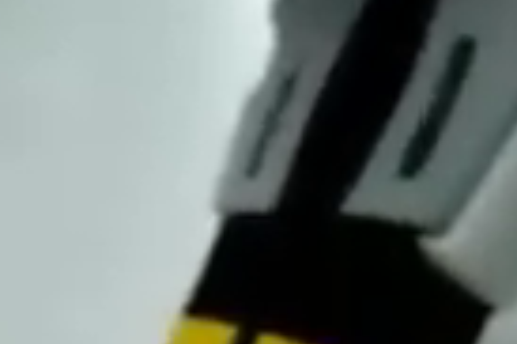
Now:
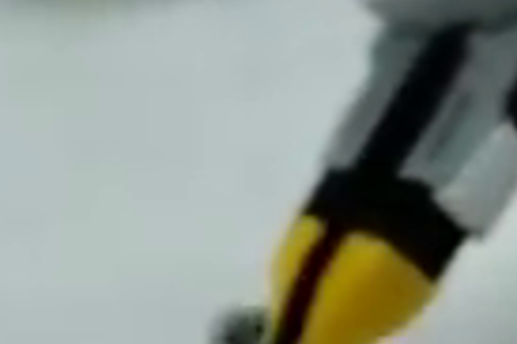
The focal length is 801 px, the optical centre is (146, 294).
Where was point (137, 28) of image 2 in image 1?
out of view
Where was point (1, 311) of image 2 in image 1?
out of view
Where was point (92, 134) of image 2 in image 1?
out of view
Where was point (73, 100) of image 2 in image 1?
out of view
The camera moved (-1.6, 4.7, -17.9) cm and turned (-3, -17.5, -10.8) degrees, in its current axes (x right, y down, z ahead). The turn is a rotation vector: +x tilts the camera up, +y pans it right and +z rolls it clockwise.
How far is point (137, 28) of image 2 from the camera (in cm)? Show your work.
In image 1: out of view, so can't triangulate
Depth by eye ≈ 76.0 cm
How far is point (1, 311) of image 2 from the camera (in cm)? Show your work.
In image 1: out of view, so can't triangulate
Depth by eye ≈ 36.9 cm
